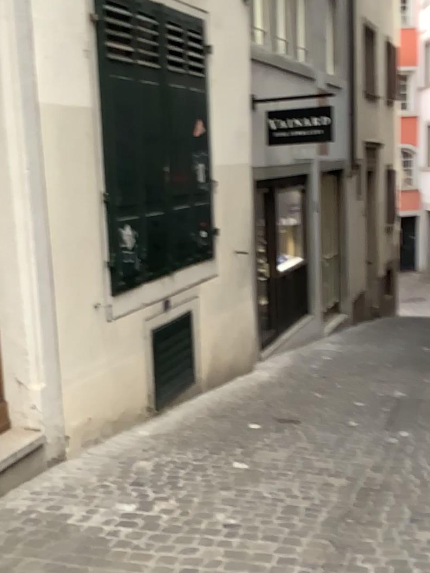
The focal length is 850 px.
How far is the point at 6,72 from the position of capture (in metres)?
4.65

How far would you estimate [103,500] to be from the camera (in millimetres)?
4330

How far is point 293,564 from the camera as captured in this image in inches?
138

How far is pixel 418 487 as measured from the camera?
447 cm

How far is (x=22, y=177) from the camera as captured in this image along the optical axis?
4.72m
